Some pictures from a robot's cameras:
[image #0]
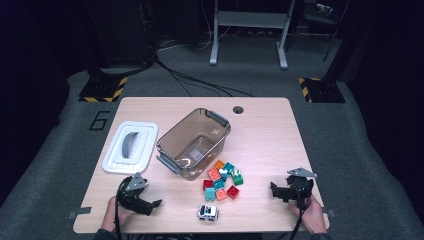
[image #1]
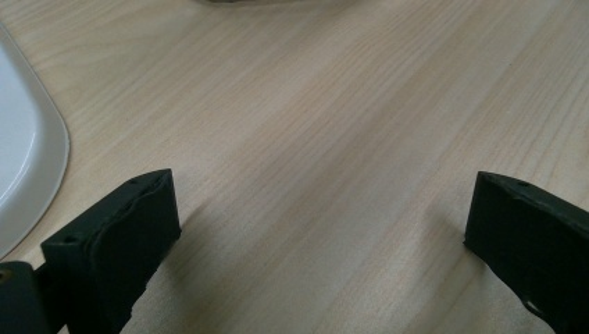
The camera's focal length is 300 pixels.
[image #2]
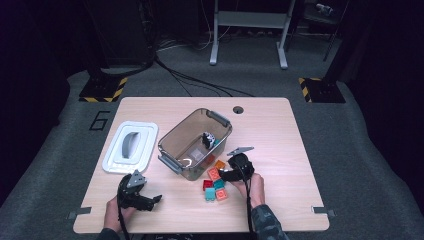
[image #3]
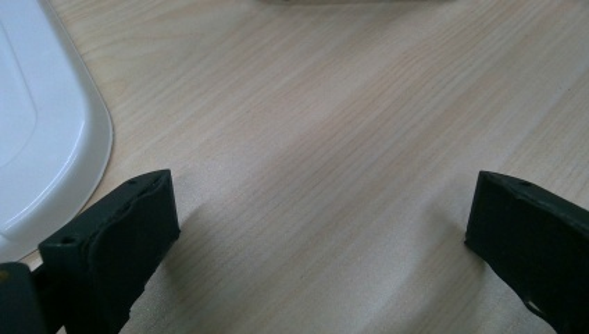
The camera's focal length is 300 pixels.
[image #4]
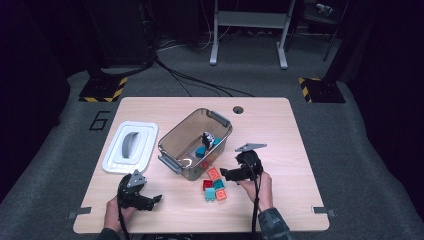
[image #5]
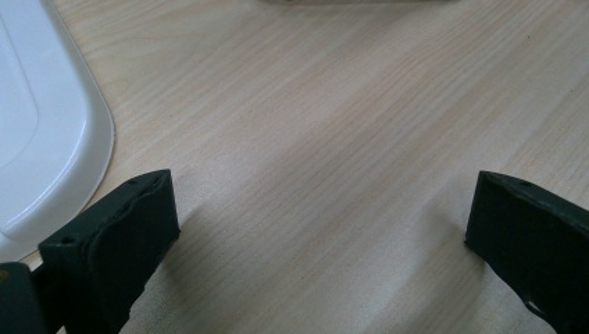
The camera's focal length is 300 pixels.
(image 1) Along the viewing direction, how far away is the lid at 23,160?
96 millimetres.
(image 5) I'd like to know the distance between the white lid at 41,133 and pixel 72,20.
75 millimetres.
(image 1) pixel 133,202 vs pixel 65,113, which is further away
Pixel 65,113.
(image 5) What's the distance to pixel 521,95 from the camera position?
122 millimetres.
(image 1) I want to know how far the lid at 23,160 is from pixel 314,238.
97 millimetres.
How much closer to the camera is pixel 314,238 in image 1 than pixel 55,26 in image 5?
27 millimetres.
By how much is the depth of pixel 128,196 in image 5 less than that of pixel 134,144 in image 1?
45 millimetres.
